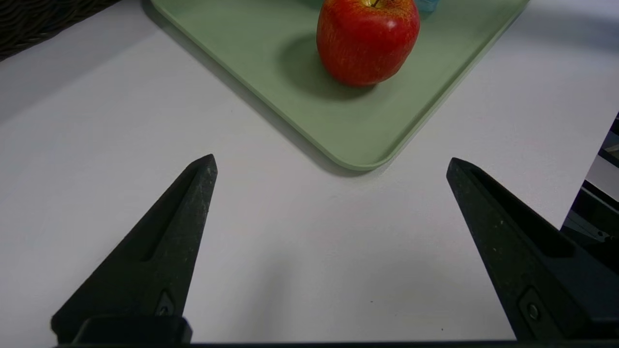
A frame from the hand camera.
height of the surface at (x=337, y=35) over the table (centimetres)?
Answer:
Its height is 5.4 centimeters.
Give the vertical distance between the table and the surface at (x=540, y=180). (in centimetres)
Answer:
Its height is 0.0 centimeters.
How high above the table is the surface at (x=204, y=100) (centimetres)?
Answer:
Its height is 0.0 centimeters.
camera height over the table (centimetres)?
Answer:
The camera is at 21.7 centimeters.
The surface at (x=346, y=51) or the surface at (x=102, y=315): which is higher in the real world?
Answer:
It's the surface at (x=102, y=315).
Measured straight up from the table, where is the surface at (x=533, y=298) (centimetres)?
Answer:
Its height is 14.3 centimeters.
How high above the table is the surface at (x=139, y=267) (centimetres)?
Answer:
It's 13.8 centimeters up.
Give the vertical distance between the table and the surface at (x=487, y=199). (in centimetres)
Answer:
It's 13.4 centimeters up.
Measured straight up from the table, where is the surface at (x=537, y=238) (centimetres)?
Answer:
Its height is 14.4 centimeters.
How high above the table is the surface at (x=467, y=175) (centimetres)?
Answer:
It's 12.7 centimeters up.
